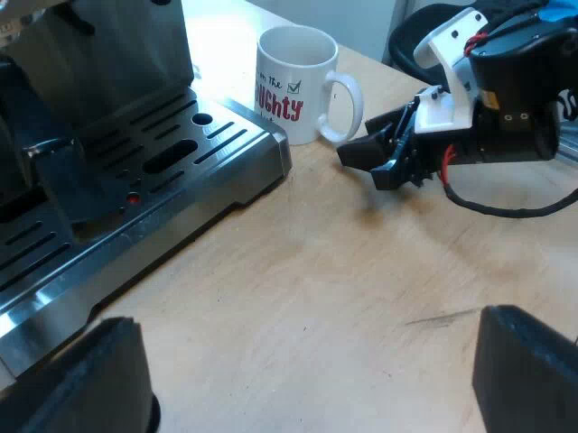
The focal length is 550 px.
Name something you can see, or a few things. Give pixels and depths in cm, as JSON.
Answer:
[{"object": "espresso machine", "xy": [135, 172], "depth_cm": 44.0}, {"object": "wooden tabletop", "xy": [343, 289], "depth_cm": 45.1}, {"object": "white mug", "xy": [293, 86], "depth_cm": 52.0}]

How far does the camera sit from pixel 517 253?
49.7 centimetres

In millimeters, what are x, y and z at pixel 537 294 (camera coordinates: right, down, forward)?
(204, 55, 466)

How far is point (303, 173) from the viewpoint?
0.546m

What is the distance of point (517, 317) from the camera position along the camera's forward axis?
108mm

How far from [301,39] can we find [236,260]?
25.3cm

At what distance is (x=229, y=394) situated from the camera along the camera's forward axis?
380 mm

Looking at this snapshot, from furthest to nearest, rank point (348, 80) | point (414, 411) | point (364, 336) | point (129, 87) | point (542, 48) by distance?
point (348, 80) > point (129, 87) > point (364, 336) > point (414, 411) > point (542, 48)

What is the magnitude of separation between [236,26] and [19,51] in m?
0.400

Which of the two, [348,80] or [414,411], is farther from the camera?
[348,80]

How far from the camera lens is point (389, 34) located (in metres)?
1.378

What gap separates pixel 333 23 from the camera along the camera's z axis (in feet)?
4.762

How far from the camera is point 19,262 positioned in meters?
0.369

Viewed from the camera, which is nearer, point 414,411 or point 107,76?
point 414,411

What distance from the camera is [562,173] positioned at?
0.584 meters

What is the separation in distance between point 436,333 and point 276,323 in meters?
0.125

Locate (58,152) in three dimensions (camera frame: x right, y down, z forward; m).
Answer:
(-0.105, -0.034, 0.244)

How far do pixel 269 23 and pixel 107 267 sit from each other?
0.487 meters
